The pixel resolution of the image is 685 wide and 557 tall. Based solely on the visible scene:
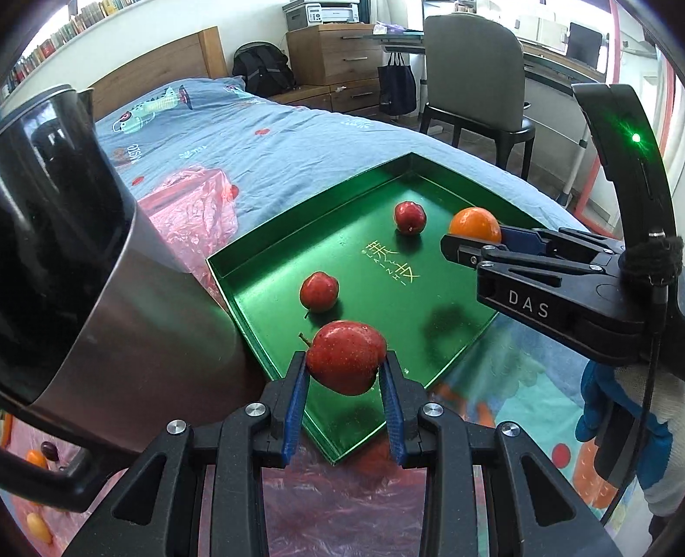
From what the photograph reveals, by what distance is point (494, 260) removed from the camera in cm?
12.0

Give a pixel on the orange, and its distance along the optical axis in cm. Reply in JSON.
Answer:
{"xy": [474, 225], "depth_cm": 15.9}

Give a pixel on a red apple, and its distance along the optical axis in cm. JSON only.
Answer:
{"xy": [346, 363], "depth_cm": 10.0}

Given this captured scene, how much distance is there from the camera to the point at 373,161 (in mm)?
379

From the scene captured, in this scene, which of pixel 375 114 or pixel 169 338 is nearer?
pixel 169 338

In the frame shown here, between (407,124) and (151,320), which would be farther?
(407,124)

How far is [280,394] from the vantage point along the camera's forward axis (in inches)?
3.23

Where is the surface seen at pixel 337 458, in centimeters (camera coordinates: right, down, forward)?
(-0.3, 10.2, 12.7)

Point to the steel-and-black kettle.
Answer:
(71, 257)

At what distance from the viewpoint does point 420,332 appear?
0.204 metres

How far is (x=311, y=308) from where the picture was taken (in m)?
0.211

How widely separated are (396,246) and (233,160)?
0.387 meters

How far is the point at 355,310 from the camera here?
22.3 centimetres

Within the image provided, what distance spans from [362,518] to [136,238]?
0.636 ft

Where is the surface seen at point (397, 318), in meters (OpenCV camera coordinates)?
(0.045, 0.033, 0.214)

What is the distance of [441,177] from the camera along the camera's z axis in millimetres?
313

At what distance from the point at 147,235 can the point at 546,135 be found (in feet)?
5.470

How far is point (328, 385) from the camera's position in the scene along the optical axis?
106 mm

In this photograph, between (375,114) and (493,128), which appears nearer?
(493,128)

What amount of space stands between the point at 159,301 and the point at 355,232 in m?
0.215
